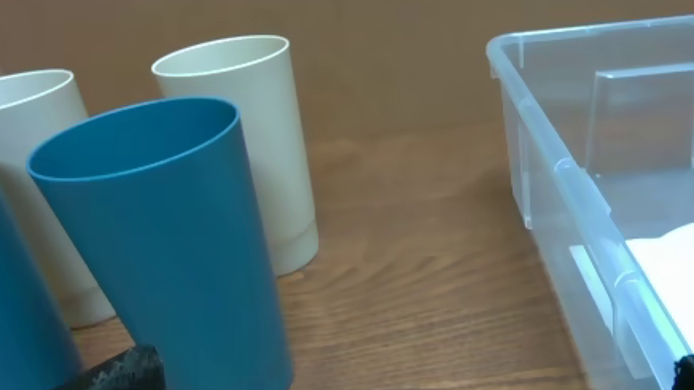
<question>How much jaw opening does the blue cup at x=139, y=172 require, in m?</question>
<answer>roughly 0.076 metres</answer>
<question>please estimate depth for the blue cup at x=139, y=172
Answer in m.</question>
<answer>Roughly 0.199 metres.</answer>
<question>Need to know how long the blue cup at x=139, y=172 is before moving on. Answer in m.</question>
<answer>Roughly 0.178 metres at its longest.</answer>
